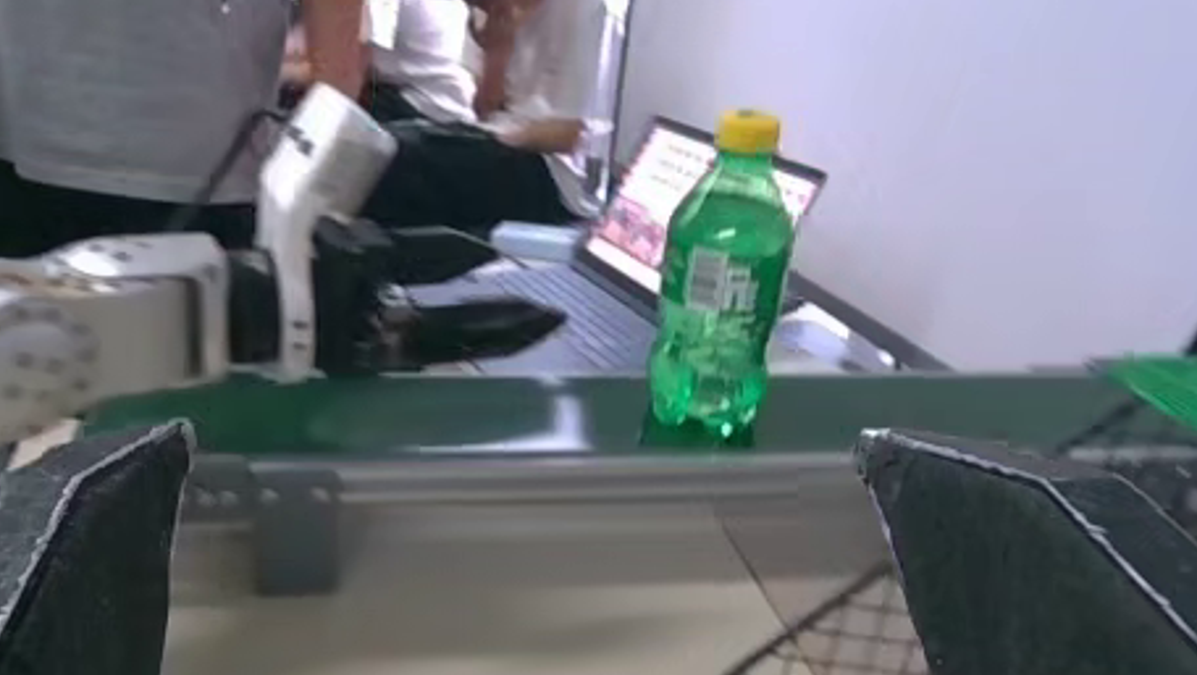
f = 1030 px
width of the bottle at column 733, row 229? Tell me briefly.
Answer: roughly 5.9 cm
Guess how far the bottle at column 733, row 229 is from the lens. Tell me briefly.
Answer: 49.3 cm.
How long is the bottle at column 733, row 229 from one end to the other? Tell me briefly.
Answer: Around 16.1 cm, longest side.
